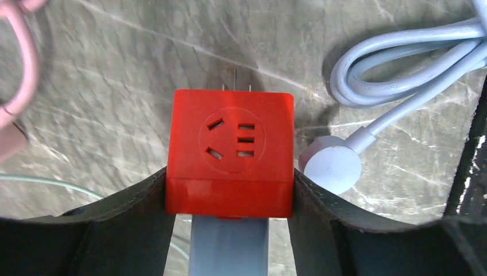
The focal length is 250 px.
Figure out the distance from the fingertips to the red plug near (230, 153).
[A] 0.8 cm
[B] 1.8 cm
[C] 8.3 cm
[D] 3.8 cm
D
